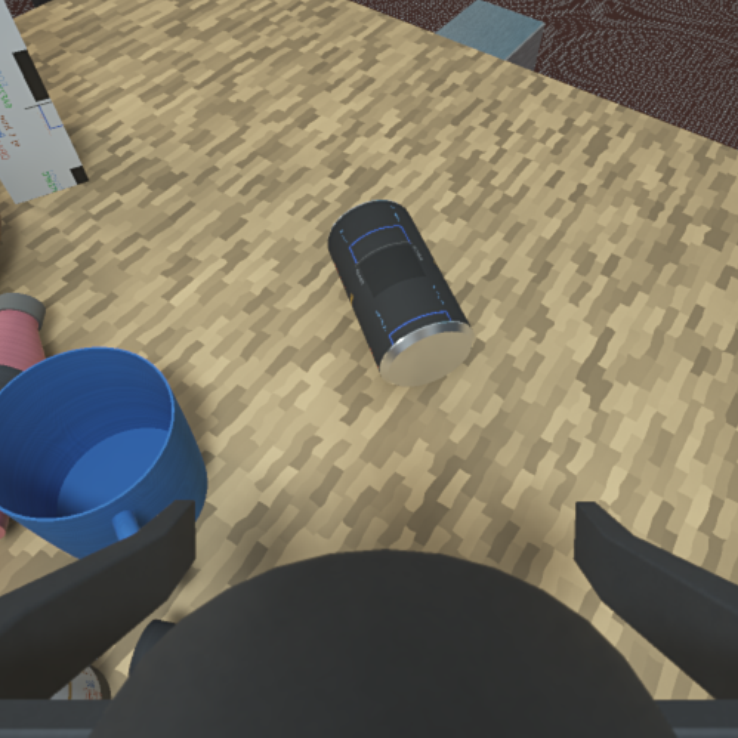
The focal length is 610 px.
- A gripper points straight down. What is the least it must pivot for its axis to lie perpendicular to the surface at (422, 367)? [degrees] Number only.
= 90
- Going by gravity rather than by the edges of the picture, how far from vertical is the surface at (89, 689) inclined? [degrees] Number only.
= 0
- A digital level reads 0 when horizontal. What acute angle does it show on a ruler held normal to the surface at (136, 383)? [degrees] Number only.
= 1
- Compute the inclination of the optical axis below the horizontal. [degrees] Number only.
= 58
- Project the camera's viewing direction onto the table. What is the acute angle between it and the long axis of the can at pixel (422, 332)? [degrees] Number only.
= 19
